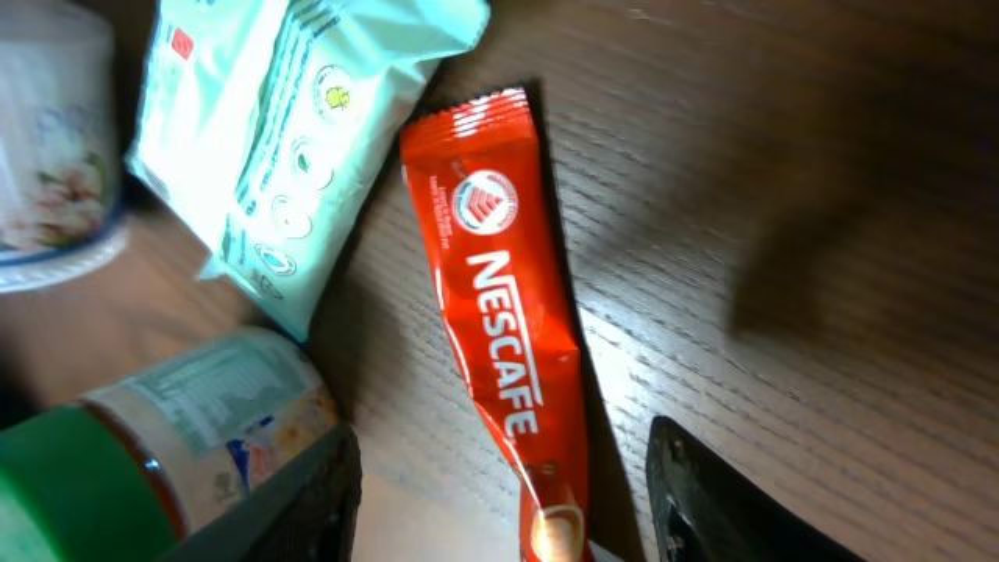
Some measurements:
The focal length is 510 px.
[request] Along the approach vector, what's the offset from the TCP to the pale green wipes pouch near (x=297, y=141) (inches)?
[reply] about 1.7 inches
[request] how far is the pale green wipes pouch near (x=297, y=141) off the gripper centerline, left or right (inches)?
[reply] 1.7 inches left
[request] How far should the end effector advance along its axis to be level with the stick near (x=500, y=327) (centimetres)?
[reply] about 3.2 centimetres
